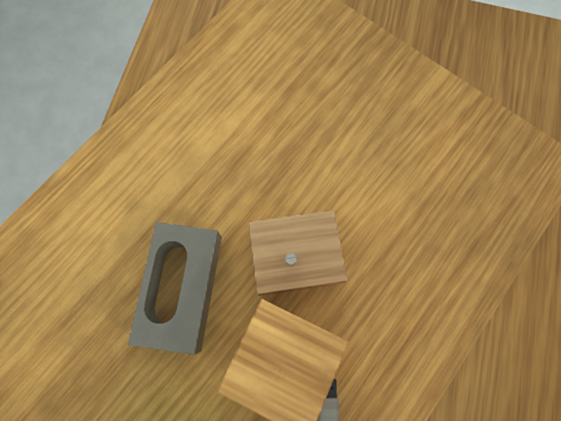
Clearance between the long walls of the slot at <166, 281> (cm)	2.3
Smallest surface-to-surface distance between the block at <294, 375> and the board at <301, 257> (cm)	0.5
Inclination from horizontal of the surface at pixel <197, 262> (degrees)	0
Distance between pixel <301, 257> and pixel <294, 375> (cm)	8.6
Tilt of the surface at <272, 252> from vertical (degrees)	90
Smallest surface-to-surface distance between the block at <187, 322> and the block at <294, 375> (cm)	2.6
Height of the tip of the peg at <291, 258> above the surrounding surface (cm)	1.2
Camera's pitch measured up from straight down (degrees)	15
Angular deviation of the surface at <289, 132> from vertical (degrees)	90
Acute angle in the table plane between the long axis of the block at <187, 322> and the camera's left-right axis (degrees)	82
